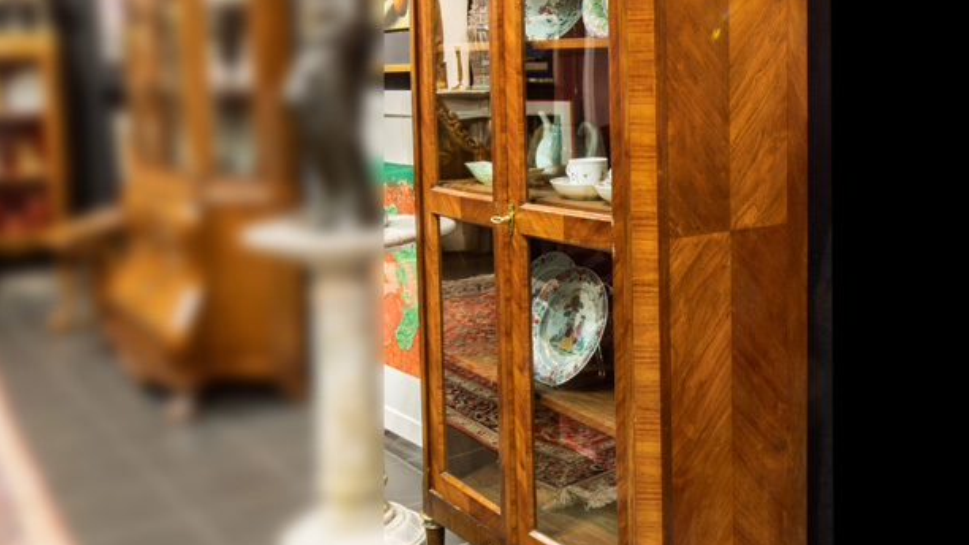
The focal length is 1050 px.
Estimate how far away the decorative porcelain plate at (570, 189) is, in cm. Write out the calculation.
Opposite edges: (549, 182), (598, 195)
Real span ≈ 9.8 cm
Apparent span = √((598 − 549)² + (195 − 182)²) = 51 px
Distance from the camera = focal length × real span / apparent span = 1050 × 9.8 / 51 = 201.8 cm
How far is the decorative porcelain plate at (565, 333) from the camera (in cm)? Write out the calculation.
Opposite edges: (569, 267), (569, 381)
Real span ≈ 23.0 cm
Apparent span = 381 − 267 = 114 px
Distance from the camera = focal length × real span / apparent span = 1050 × 23.0 / 114 = 211.8 cm
